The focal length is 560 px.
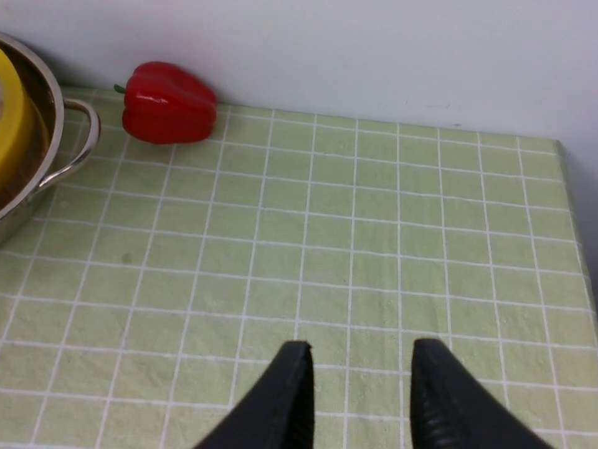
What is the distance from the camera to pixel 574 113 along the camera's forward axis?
613 millimetres

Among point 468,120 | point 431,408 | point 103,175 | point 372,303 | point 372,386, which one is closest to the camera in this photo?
point 431,408

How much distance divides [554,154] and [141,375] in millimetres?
499

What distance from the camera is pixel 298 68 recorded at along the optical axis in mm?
592

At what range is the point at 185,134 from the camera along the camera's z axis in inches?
23.38

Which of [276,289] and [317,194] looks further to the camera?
[317,194]

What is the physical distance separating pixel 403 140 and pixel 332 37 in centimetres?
14.7

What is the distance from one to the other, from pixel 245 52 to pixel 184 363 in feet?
1.01

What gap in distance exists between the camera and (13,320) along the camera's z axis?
0.50 meters

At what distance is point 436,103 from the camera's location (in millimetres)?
618

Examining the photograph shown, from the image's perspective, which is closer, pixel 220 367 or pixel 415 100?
pixel 220 367

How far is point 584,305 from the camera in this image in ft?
1.76

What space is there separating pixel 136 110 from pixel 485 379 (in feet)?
1.35

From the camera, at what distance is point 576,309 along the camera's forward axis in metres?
0.53

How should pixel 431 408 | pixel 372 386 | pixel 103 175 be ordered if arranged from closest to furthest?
pixel 431 408 < pixel 372 386 < pixel 103 175

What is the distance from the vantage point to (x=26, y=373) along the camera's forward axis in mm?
478

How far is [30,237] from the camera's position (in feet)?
1.78

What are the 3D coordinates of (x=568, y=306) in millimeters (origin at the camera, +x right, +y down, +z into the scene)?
(264, 80, 535)

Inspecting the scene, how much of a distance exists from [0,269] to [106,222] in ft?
0.31

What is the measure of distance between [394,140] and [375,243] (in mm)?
139

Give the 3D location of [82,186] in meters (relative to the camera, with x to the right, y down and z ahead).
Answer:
(-0.211, -0.037, 0.575)

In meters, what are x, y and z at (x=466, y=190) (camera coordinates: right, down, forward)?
(0.182, -0.037, 0.602)

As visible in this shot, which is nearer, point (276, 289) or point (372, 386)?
point (372, 386)
